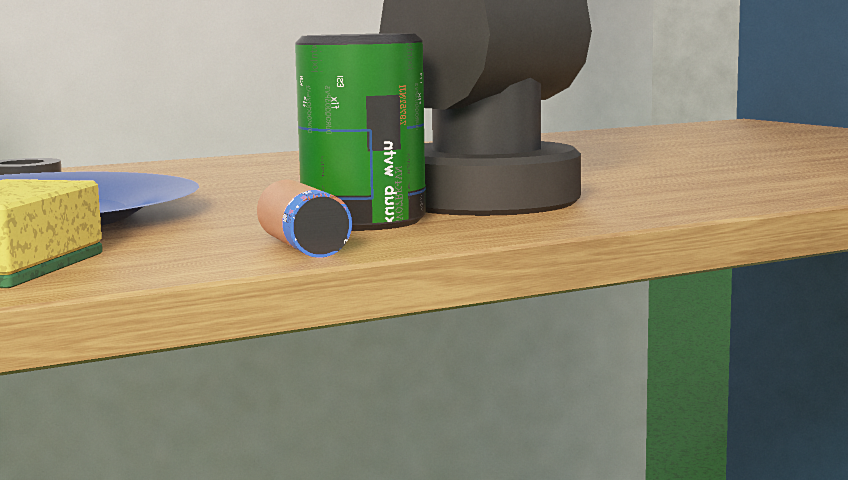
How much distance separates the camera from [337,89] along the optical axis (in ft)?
2.19

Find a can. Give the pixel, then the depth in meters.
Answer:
(363, 124), 0.670 meters

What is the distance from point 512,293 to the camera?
63.6cm

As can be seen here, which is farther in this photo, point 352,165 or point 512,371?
point 512,371

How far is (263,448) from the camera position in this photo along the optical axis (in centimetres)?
135.2

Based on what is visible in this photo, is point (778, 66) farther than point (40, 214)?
Yes

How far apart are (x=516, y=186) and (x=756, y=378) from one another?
0.77 m

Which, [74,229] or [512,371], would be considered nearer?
[74,229]

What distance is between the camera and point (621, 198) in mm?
788

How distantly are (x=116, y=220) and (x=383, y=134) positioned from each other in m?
0.18

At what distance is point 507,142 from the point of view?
0.74 meters

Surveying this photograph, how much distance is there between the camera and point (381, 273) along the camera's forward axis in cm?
59.7

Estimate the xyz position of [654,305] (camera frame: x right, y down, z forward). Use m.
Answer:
(0.595, 0.169, 3.101)

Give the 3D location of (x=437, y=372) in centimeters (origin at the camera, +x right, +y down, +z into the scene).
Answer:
(1.6, 16.0, 144.6)

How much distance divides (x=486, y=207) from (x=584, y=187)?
0.461ft

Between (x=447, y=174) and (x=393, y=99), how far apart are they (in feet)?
0.24

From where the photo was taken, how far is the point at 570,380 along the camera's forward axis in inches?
60.77

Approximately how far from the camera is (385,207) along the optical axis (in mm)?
681
